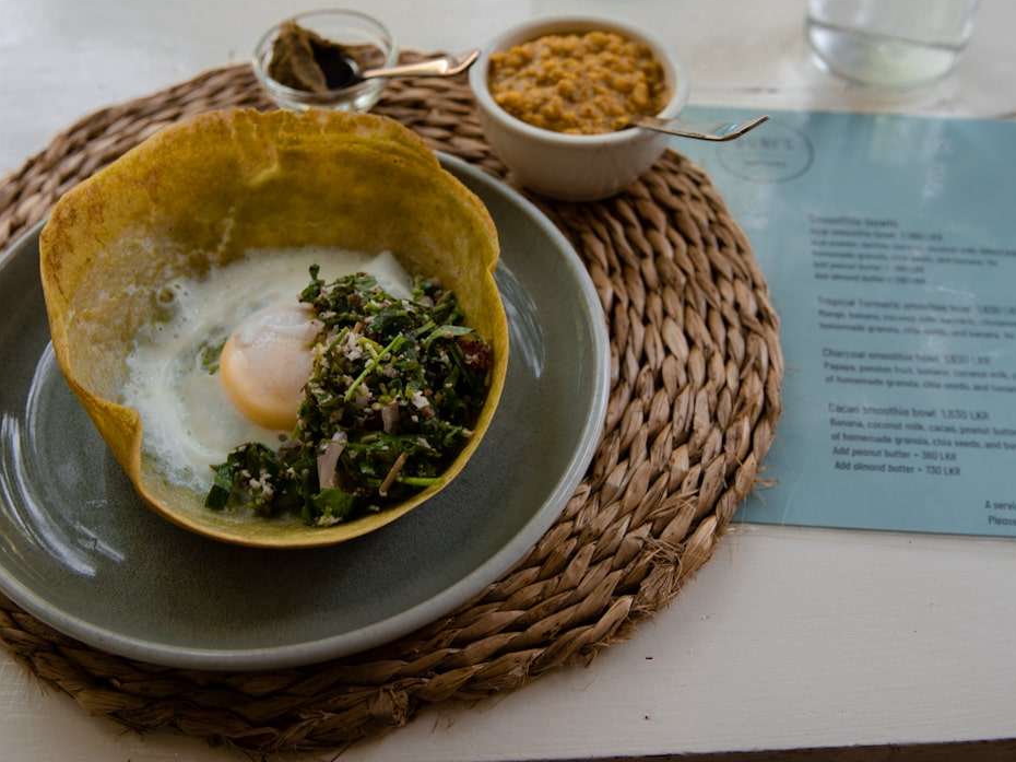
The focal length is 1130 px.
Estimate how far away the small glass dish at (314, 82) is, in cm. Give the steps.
Edge pixels: (252, 59), (396, 59)
True span ≈ 6.2 cm
Apparent span = 396 - 252 = 144 px
Depth = focal length × true span / apparent span = 1130 × 6.2 / 144 = 48.7 cm
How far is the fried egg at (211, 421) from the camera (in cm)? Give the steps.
Edge pixels: (383, 253), (176, 486)
True span ≈ 10.2 cm
Apparent span = √((383 - 176)² + (486 - 253)²) = 312 px
Depth = focal length × true span / apparent span = 1130 × 10.2 / 312 = 36.9 cm
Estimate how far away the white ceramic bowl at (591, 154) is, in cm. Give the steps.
Edge pixels: (470, 87), (684, 87)
True span ≈ 8.0 cm
Apparent span = 684 - 470 = 214 px
Depth = focal length × true span / apparent span = 1130 × 8.0 / 214 = 42.2 cm
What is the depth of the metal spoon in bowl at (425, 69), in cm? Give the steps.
Edge pixels: (322, 73), (470, 68)
True span ≈ 6.1 cm
Apparent span = √((470 - 322)² + (73 - 68)²) = 148 px
Depth = focal length × true span / apparent span = 1130 × 6.1 / 148 = 46.6 cm
